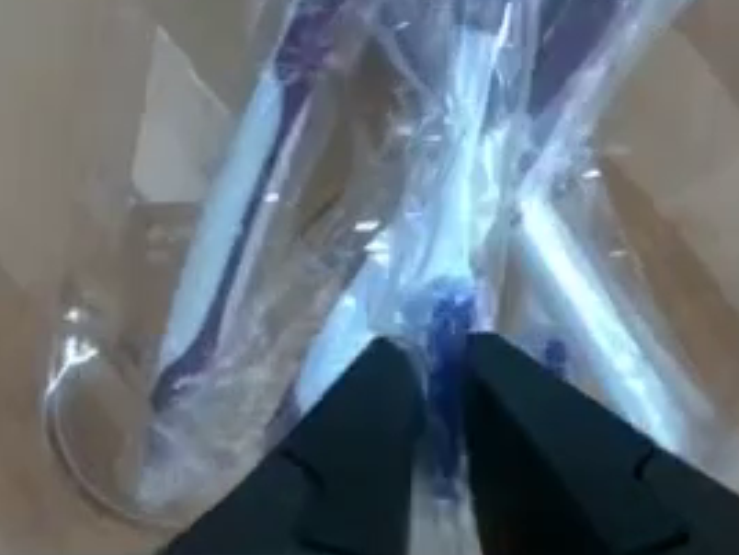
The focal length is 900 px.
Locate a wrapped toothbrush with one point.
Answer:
(434, 255)

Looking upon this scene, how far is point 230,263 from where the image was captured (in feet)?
0.555

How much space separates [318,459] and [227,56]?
12.0 centimetres

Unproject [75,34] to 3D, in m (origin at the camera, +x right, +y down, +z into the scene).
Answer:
(-0.058, -0.048, 0.173)

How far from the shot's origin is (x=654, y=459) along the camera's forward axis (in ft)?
0.237

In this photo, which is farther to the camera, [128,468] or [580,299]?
[128,468]

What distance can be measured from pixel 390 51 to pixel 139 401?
0.282 feet

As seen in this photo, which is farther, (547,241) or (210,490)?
(210,490)

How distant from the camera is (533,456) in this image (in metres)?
0.075

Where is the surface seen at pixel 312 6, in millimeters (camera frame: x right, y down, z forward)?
(-11, -51, 164)

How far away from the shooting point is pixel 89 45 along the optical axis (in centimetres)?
17.3

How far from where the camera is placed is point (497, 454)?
85 mm

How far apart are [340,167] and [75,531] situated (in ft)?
0.307

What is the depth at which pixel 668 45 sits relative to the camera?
17.9 cm

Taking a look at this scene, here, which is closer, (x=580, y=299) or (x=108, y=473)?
(x=580, y=299)

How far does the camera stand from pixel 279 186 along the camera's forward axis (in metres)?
0.171

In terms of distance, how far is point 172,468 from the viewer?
181mm

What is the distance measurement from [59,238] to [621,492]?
0.140 m
